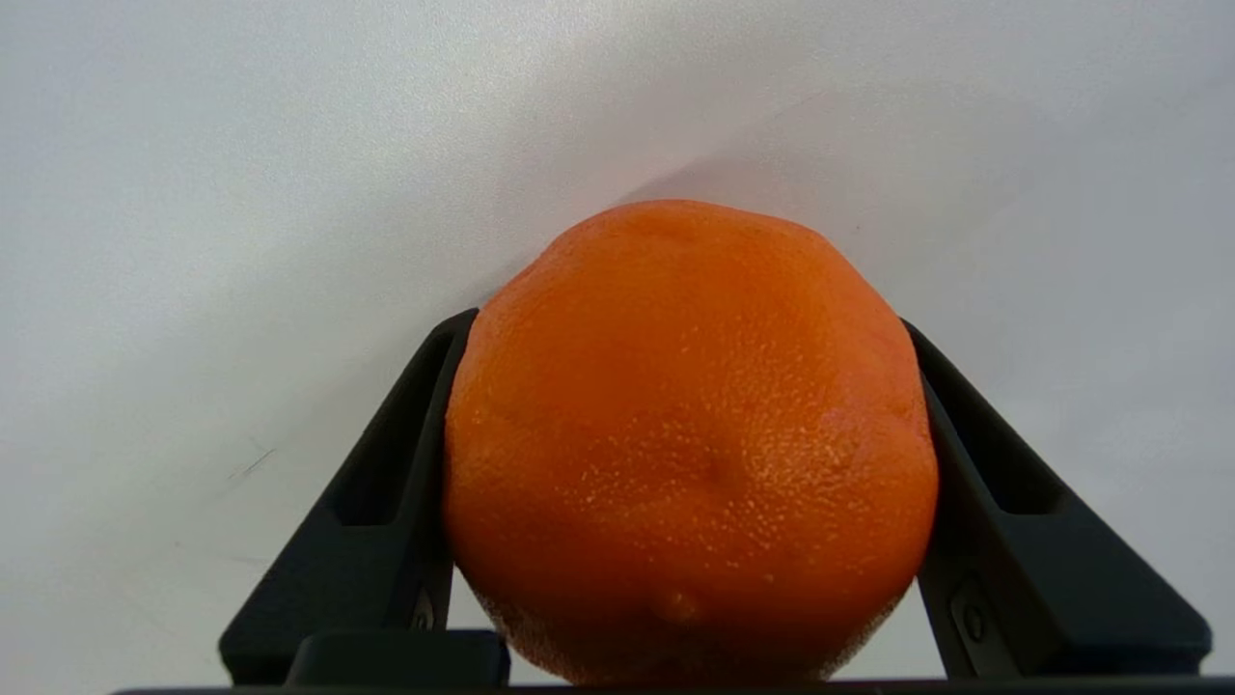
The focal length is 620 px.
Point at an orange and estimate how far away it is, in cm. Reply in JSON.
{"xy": [692, 484], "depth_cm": 6.7}
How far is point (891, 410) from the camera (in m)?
0.075
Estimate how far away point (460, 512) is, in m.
0.077
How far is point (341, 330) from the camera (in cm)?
14.1
